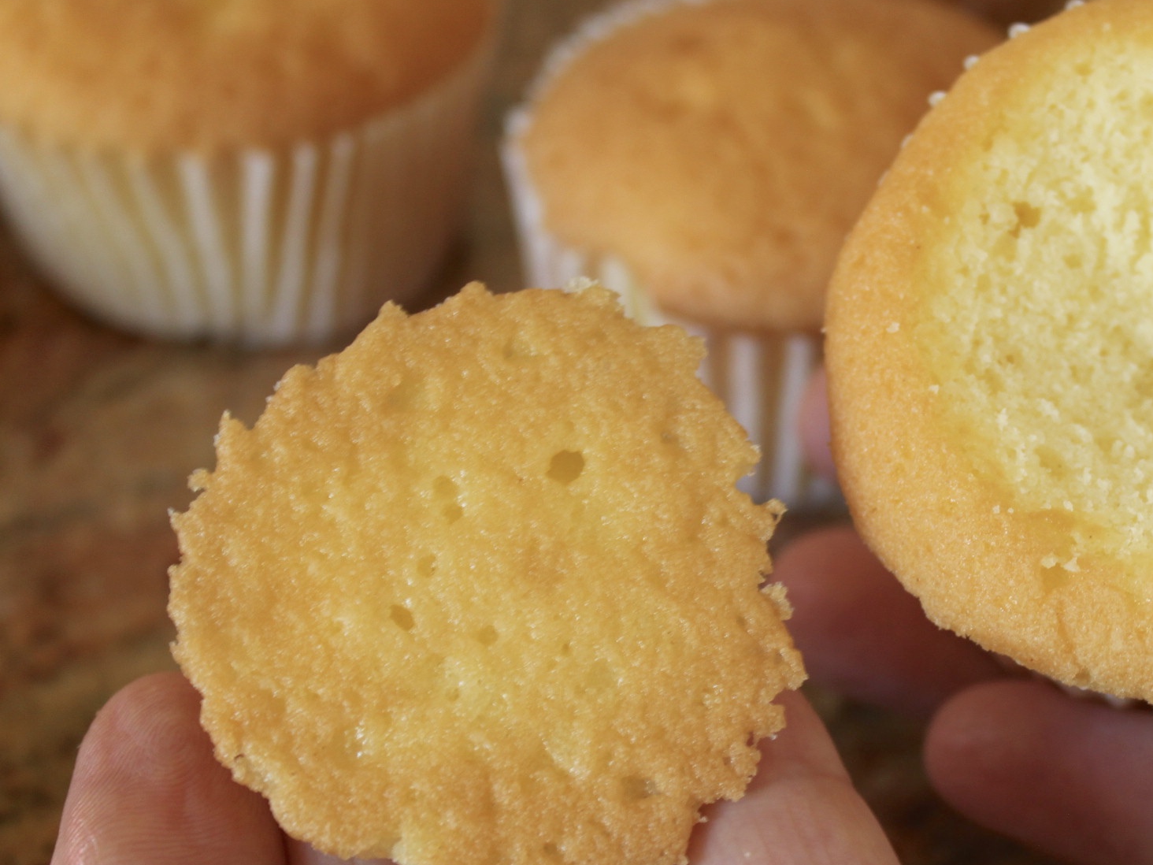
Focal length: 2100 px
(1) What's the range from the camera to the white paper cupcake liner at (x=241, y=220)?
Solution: 244 millimeters
